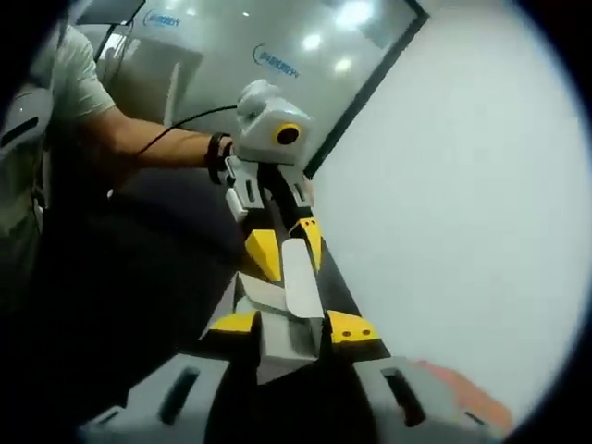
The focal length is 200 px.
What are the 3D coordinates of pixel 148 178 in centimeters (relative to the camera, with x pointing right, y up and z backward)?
(-40.6, 12.1, -41.7)

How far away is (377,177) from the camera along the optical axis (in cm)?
62.7

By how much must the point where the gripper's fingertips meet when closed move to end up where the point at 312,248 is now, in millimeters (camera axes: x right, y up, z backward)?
(5, 29, -63)

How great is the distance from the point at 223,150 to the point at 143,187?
31.3cm

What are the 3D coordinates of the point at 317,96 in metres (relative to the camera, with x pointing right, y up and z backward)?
(0.107, 0.599, -0.792)

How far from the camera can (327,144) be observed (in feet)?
3.06

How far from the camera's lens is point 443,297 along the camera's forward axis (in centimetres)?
33.3

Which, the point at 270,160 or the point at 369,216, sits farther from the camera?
the point at 369,216

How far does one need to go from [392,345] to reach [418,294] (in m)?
0.15

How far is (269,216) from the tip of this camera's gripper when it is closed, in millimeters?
91

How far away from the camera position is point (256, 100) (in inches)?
6.15

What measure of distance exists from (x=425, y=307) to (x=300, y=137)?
0.46 metres

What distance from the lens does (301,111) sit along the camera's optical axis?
0.564ft

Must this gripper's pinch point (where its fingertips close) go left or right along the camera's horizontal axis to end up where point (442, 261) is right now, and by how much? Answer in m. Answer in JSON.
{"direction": "right", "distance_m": 0.344}

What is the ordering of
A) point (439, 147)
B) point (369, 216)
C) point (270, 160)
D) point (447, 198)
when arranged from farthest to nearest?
point (369, 216) → point (439, 147) → point (447, 198) → point (270, 160)

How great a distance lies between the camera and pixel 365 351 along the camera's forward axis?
0.07 metres

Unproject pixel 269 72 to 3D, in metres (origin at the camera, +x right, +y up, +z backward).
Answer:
(-0.114, 0.665, -0.678)

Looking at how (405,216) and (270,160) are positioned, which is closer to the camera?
(270,160)

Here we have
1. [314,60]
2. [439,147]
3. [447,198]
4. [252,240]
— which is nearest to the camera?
[252,240]

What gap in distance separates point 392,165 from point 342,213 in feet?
0.86

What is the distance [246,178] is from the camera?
7.35 inches

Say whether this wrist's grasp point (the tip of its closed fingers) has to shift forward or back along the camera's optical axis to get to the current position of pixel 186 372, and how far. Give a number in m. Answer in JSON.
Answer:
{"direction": "back", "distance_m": 0.083}

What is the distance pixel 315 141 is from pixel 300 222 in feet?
2.78

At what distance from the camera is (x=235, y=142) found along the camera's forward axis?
18.4 centimetres

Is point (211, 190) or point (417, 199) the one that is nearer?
point (417, 199)

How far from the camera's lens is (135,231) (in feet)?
0.92

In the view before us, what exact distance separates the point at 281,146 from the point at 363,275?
0.49m
